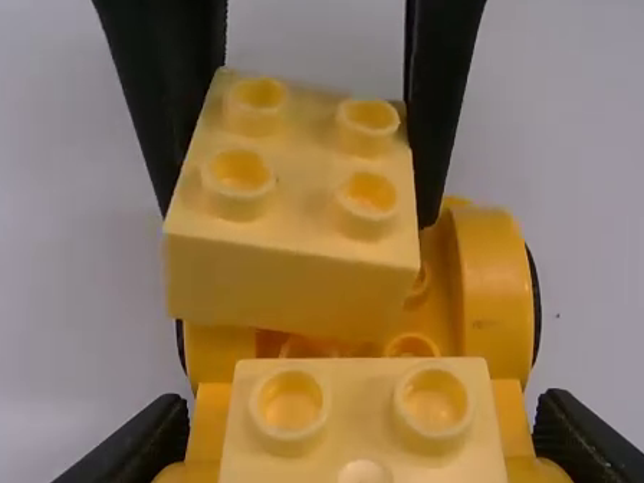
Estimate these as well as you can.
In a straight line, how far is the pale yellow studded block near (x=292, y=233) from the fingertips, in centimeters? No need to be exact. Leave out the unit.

4

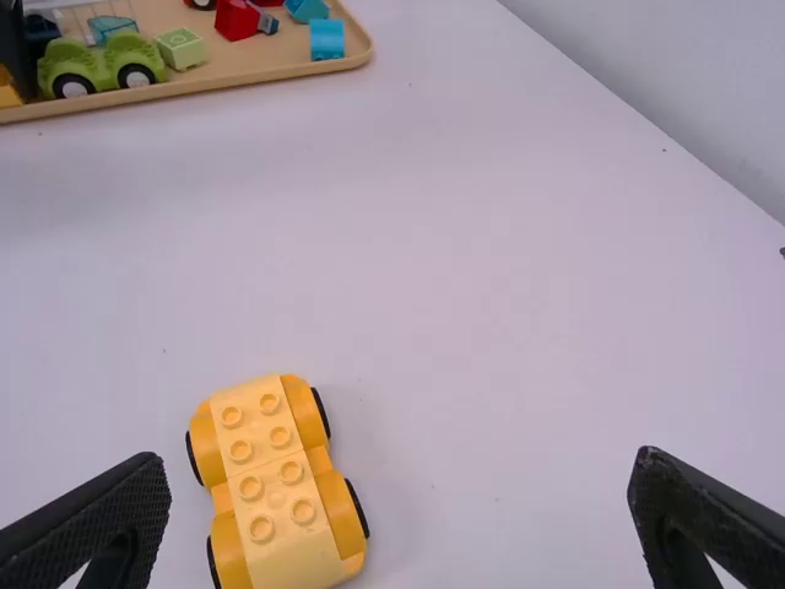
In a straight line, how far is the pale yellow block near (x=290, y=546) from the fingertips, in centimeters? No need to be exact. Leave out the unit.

11

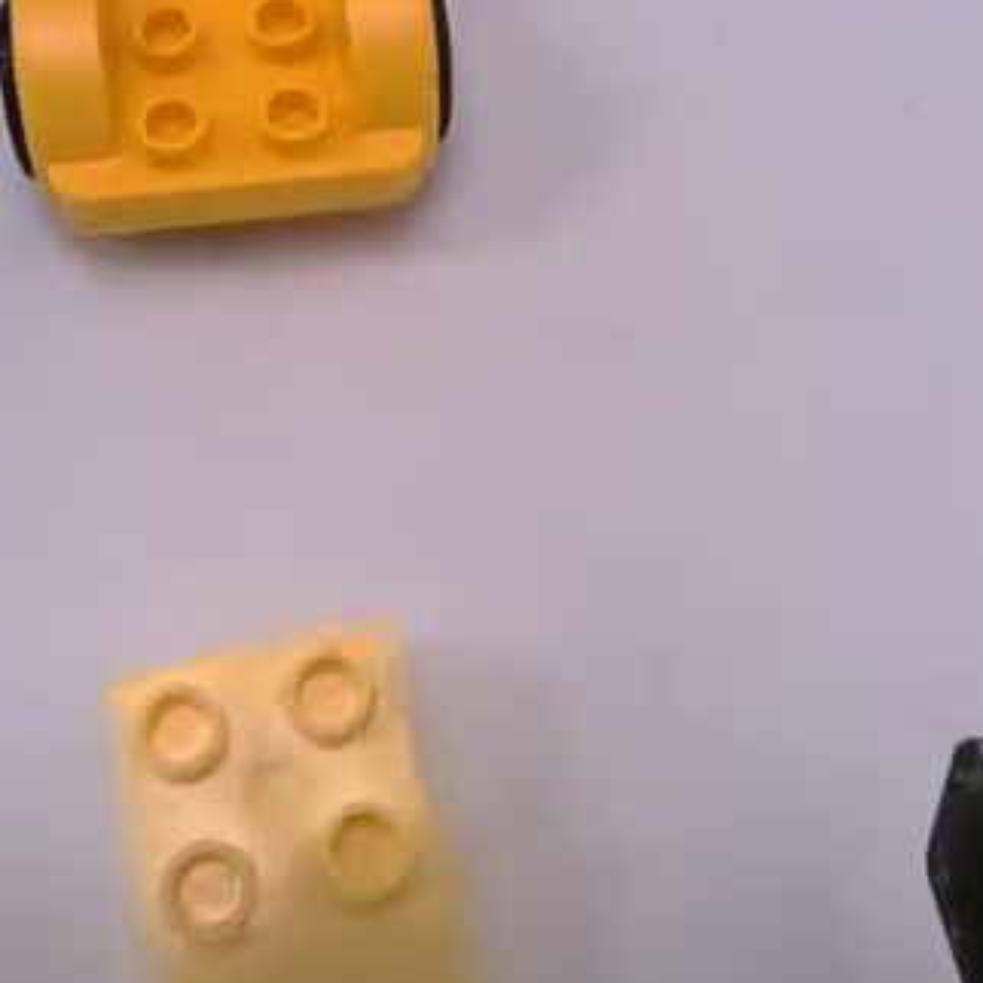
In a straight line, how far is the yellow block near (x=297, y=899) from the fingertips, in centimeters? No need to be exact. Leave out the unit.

3

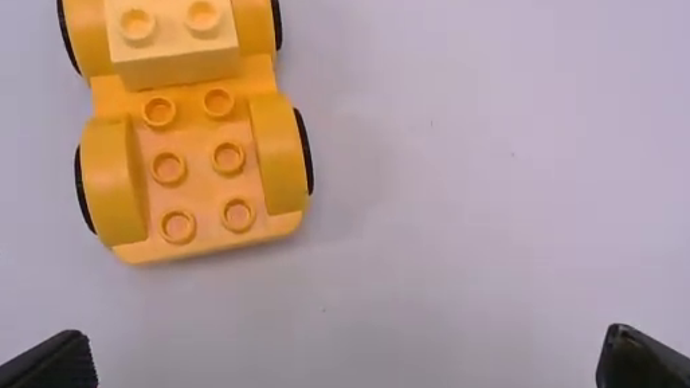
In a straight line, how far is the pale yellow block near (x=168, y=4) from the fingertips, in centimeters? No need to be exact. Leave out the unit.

10

